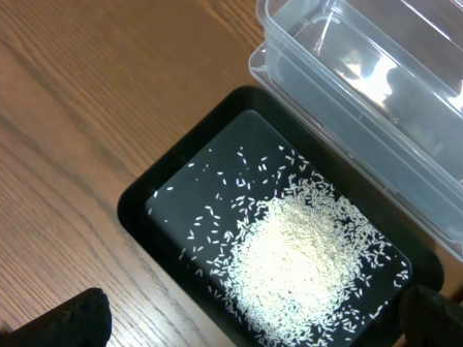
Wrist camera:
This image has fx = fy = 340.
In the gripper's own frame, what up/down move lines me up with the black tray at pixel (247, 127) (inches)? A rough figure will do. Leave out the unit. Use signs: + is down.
1

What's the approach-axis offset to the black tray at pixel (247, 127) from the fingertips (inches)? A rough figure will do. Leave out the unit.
11

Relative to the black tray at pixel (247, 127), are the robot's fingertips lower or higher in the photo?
lower

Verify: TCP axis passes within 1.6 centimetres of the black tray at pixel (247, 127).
no

